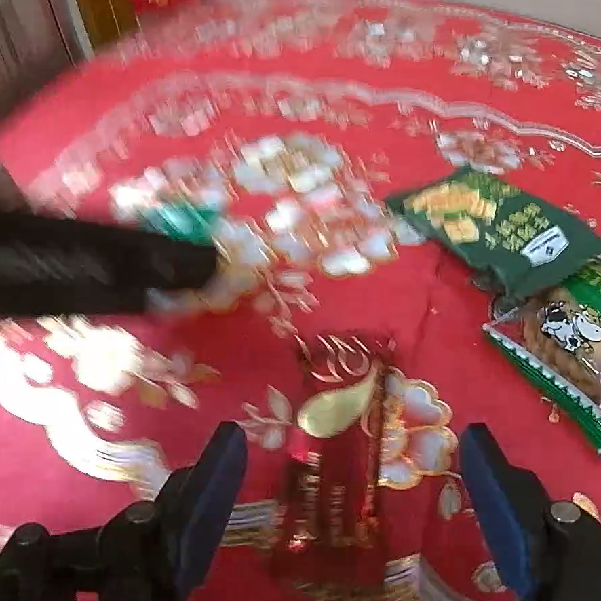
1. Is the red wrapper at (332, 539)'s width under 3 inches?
yes
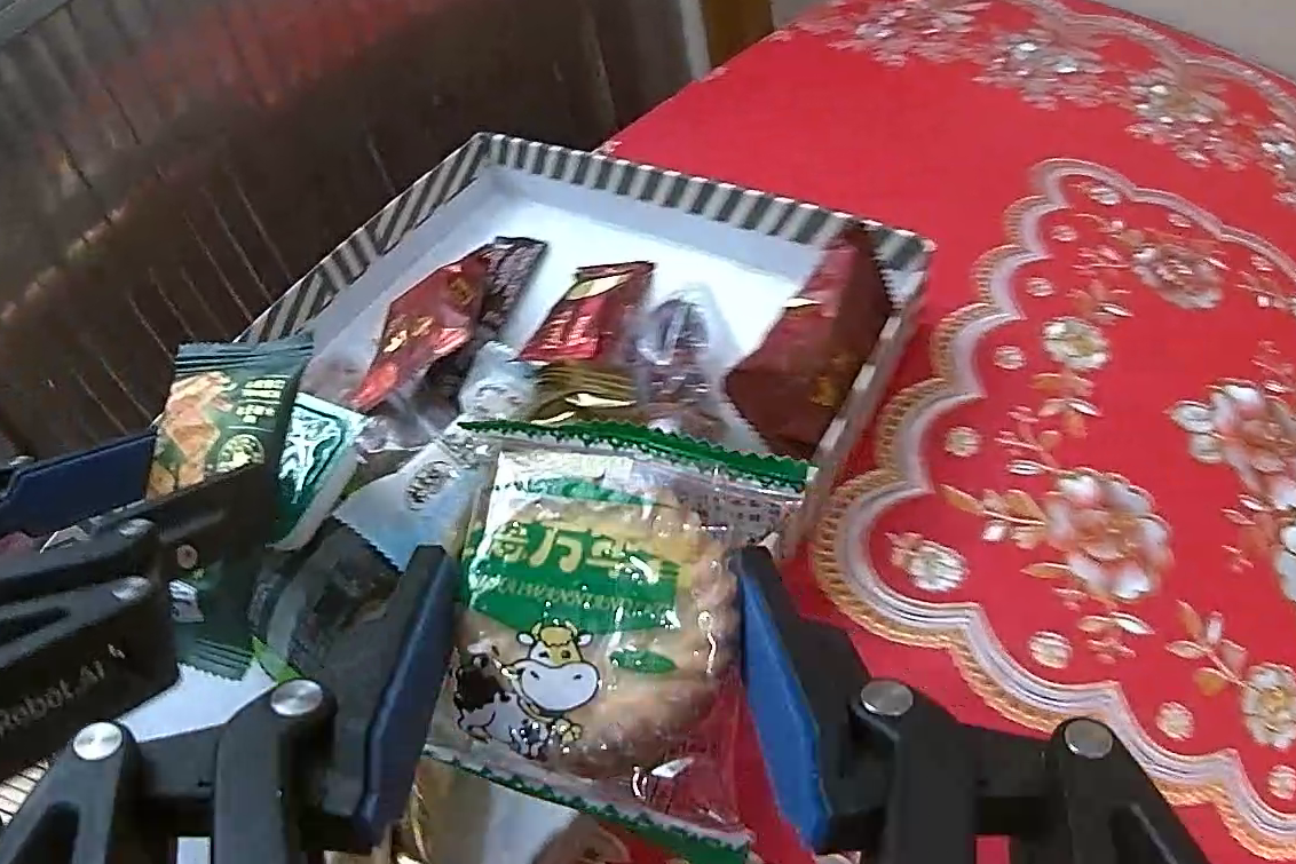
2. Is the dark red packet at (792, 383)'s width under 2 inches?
yes
